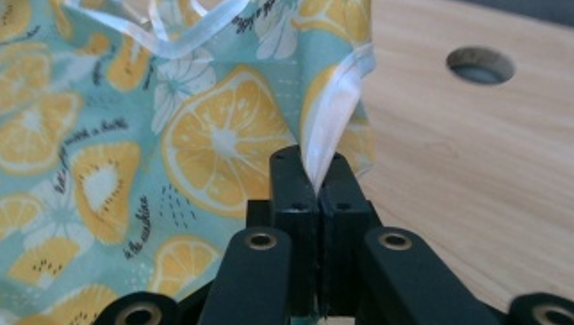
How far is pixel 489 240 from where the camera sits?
215mm

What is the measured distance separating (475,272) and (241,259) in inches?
6.98

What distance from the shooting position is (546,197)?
231mm

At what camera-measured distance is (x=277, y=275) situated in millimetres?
62

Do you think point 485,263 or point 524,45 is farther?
point 524,45

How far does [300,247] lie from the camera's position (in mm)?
81

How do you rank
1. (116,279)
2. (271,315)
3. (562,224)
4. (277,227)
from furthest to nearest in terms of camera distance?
(562,224) > (116,279) > (277,227) > (271,315)

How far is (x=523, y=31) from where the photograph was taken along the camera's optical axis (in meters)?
0.341

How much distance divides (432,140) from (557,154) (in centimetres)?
7.5

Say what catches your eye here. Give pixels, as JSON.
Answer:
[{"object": "thin white ribbon", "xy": [161, 34]}]

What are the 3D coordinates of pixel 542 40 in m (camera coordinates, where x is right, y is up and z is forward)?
(0.214, 0.103, 0.330)

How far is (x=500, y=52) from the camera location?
32.3 centimetres

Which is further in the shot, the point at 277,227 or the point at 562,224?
the point at 562,224

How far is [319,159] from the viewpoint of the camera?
95 mm

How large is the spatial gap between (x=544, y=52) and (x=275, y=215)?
33.4 cm

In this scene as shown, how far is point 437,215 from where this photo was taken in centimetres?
22.7

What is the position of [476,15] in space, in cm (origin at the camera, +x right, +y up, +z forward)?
(17.6, 13.7, 36.2)

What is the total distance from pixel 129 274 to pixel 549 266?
211 mm
